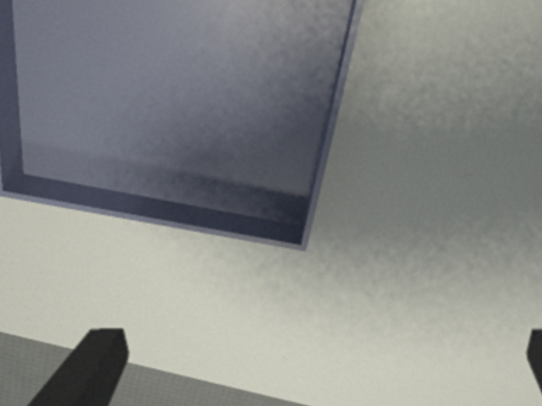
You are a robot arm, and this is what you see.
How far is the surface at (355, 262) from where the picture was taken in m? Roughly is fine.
~0.31 m

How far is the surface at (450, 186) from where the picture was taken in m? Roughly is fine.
~0.29 m

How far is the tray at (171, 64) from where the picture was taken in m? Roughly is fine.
~0.27 m

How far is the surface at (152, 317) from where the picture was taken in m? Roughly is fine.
~0.34 m

